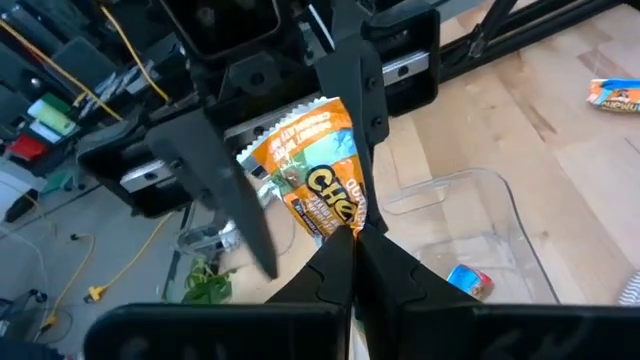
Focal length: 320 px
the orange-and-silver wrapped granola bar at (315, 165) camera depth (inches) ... 4.2
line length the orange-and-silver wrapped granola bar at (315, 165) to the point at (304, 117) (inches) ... 0.7
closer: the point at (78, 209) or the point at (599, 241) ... point at (599, 241)
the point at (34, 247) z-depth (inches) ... 150.0
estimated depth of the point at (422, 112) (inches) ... 21.5
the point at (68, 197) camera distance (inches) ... 169.8
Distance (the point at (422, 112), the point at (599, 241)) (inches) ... 12.1
